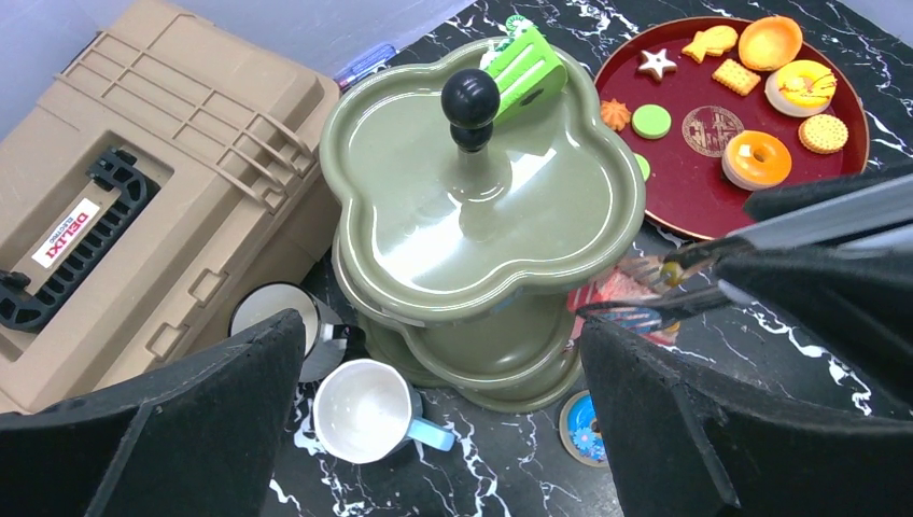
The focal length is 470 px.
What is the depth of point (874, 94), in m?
0.547
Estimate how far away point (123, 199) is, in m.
0.344
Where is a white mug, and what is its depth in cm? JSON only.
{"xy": [366, 411], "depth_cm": 38.8}
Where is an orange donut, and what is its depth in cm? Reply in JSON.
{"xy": [756, 155], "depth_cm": 50.5}
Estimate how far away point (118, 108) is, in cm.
37.2
